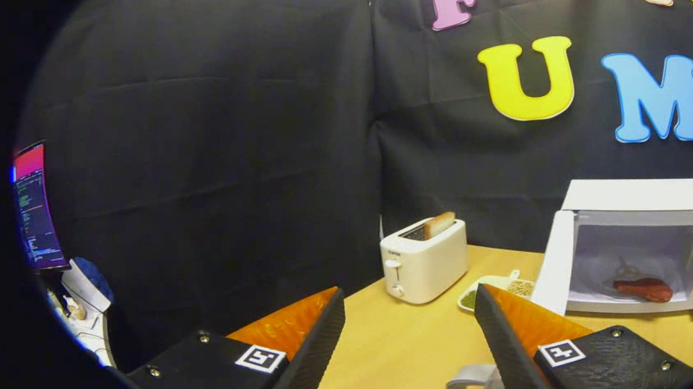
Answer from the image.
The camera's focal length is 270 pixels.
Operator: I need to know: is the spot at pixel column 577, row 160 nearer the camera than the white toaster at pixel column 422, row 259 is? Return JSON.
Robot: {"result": false}
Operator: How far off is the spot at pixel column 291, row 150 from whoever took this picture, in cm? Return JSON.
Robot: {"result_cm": 81.2}
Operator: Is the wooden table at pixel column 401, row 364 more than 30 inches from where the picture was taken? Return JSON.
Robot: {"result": false}
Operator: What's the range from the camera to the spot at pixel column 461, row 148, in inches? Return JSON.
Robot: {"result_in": 31.7}
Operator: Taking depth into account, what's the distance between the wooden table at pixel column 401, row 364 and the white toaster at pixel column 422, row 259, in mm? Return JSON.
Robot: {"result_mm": 226}
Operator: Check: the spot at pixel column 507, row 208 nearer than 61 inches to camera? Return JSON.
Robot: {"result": true}
